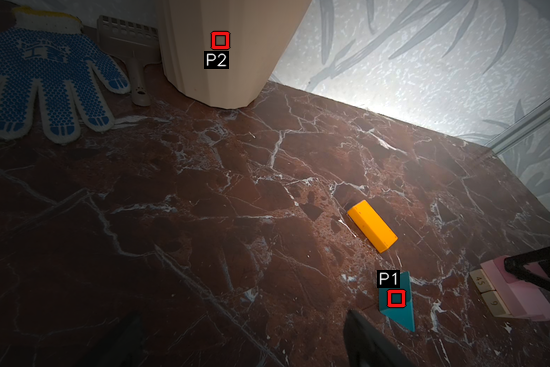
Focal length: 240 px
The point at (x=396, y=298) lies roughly 20.6 cm from the fingertips.
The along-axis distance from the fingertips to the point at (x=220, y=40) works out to 23.7 cm.
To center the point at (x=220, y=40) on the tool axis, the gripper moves 2.1 cm left and 10.6 cm up.
